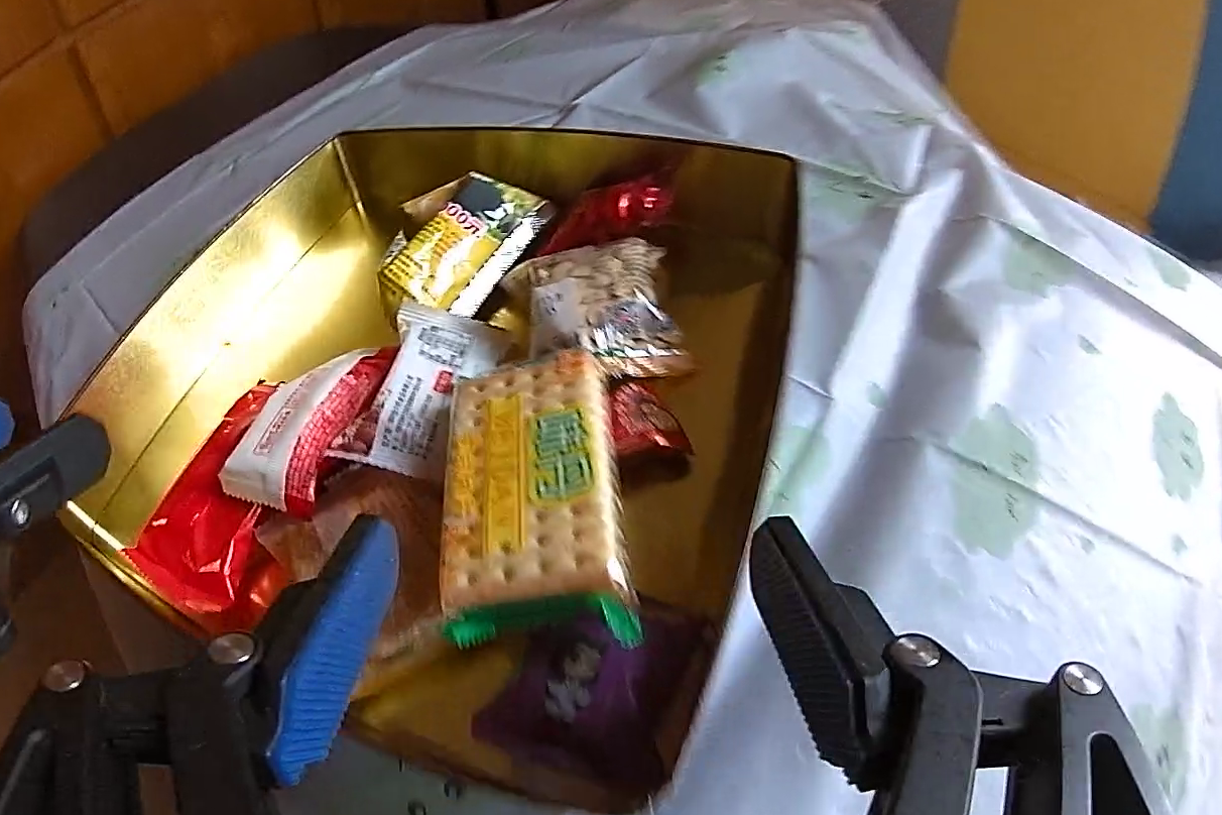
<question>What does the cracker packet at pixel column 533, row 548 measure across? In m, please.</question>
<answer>0.045 m</answer>
